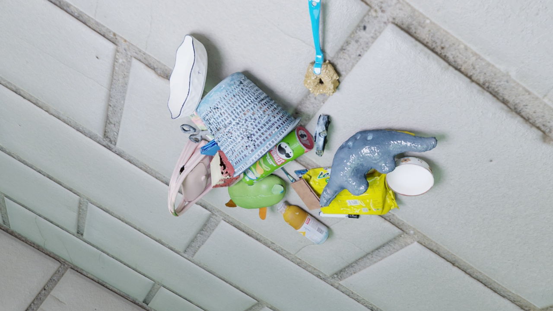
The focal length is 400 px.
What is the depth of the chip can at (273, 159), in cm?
110.4
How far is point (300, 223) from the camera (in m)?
1.273
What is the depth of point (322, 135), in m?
1.010
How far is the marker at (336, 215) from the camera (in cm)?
125.8
